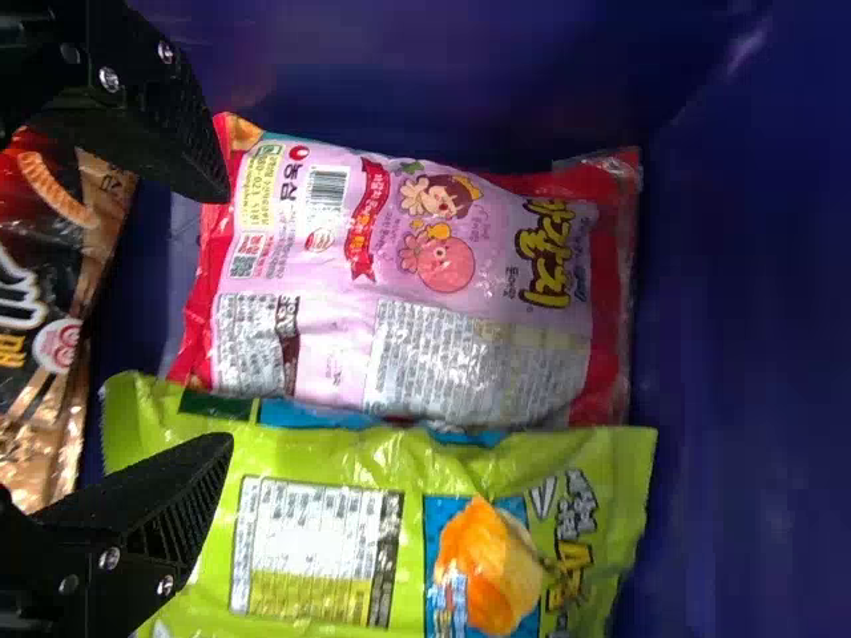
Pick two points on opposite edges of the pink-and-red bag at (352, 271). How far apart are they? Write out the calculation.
Physical span ~ 21.9 cm
Endpoints: (200, 259), (631, 295)
Span in the image = sqrt((631 - 200)**2 + (295 - 259)**2) = 433 px
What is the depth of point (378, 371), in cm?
23.6
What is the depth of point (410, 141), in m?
0.296
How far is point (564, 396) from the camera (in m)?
0.249
